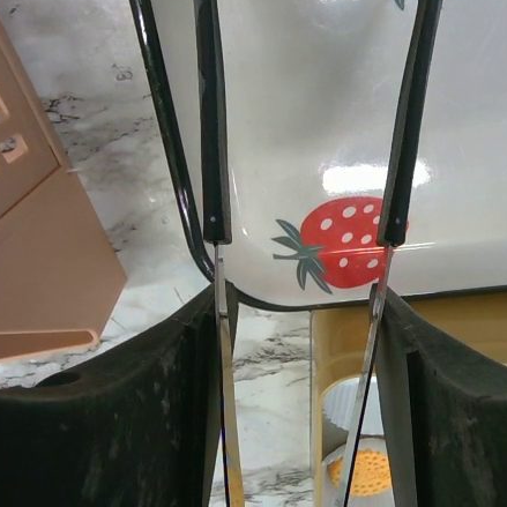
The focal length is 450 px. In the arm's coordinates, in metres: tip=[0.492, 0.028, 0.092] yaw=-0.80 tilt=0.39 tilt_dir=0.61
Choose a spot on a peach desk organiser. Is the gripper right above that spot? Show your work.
Peach desk organiser: pixel (36, 276)
Spot straight below the gripper: (299, 207)
Error right in the image ≈ -0.093 m
Error up in the image ≈ 0.001 m
Image right, in the arm's axes = (cos(yaw), sin(yaw)) = (cos(-0.80), sin(-0.80)) = (0.697, -0.717)
Image up, in the arm's axes = (-sin(yaw), cos(yaw)) = (0.717, 0.697)
Move = error right × image right + error up × image up = -0.093 × (0.697, -0.717) + 0.001 × (0.717, 0.697) = (-0.064, 0.067) m
New position = tip + move = (0.492, 0.028) + (-0.064, 0.067) = (0.428, 0.095) m
Length of the move = √((-0.064)² + 0.067²) = 0.093 m
Lined up (within 0.02 m)? 0.093 ≥ 0.02, so no
